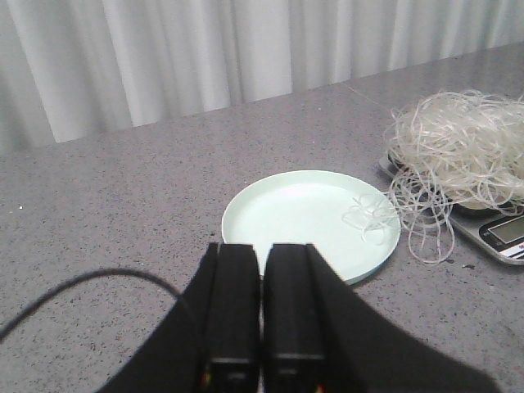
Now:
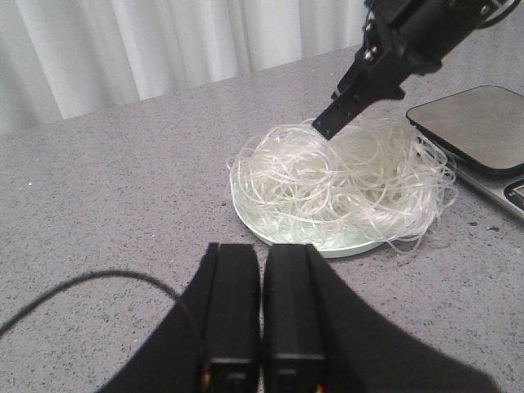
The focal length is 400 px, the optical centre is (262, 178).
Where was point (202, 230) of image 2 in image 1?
[190, 259]
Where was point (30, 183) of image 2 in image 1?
[21, 207]
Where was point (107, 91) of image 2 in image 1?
[101, 116]
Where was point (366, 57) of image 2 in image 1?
moved
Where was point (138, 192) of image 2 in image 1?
[129, 220]
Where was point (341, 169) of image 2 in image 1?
moved
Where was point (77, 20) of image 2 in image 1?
[76, 49]
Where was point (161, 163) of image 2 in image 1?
[152, 190]
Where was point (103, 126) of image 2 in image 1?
[96, 151]
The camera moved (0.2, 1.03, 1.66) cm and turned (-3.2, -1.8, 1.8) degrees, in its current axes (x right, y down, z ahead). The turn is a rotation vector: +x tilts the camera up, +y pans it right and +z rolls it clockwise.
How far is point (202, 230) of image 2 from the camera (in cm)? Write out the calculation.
Match in image 1: (190, 259)
Lens distortion: small
Without the rotation = (190, 259) rotated by (3.2, 1.8, -1.8) degrees = (206, 238)
Disparity in y = 238 - 230 = 8 px, too small to triangulate
Estimated depth ≈ 40.1 cm
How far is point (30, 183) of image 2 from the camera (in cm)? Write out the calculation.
Match in image 1: (21, 207)
Lens distortion: small
Without the rotation = (21, 207) rotated by (3.2, 1.8, -1.8) degrees = (39, 191)
Disparity in x = 39 - 30 = 9 px, too small to triangulate
Estimated depth ≈ 51.1 cm
